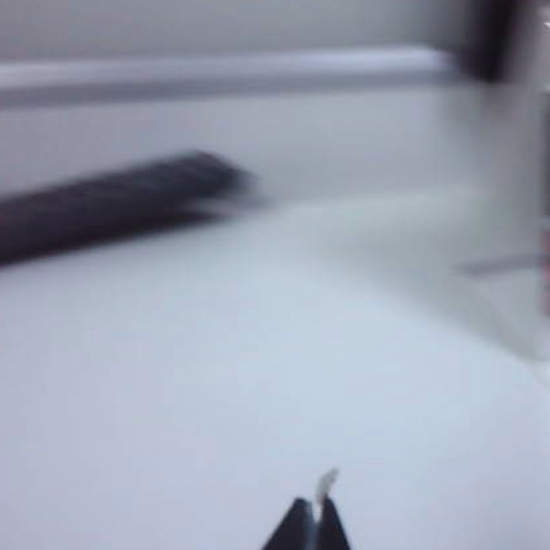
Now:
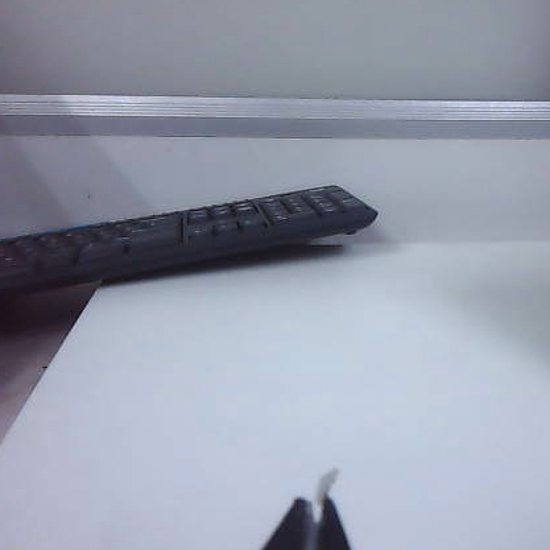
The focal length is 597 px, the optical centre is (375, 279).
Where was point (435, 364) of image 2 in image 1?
[313, 326]
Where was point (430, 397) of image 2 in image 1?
[309, 361]
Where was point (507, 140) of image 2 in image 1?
[370, 90]
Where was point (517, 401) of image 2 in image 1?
[397, 352]
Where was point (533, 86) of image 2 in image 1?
[391, 33]
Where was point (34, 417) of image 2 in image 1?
out of view
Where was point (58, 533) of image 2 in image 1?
out of view
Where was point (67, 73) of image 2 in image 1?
out of view
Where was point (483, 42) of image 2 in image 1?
out of view
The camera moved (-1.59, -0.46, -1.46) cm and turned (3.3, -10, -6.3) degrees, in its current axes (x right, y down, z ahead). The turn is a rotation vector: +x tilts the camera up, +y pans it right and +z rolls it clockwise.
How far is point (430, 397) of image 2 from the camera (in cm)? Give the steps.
Match in image 1: (309, 361)
Lens distortion: small
Without the rotation = (309, 361) rotated by (-3.3, 10, 6.3) degrees = (403, 394)
Disparity in x = 403 - 430 = -27 px
Pixels from centre = 403 - 375 = 28 px
Depth = (focal length * move right - pixels from centre * move ahead) / disparity = (597 * (-1.59) - 28 * (-1.46)) / (-27) = (-949.23 - (-40.88)) / (-27) = -908.35 / (-27) = 33.6 cm
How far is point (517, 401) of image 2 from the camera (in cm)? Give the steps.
Match in image 1: (397, 352)
Lens distortion: small
Without the rotation = (397, 352) rotated by (-3.3, 10, 6.3) degrees = (493, 397)
Disparity in x = 493 - 517 = -24 px
Pixels from centre = 493 - 375 = 118 px
Depth = (focal length * move right - pixels from centre * move ahead) / disparity = (597 * (-1.59) - 118 * (-1.46)) / (-24) = (-949.23 - (-172.28)) / (-24) = -776.95 / (-24) = 32.4 cm
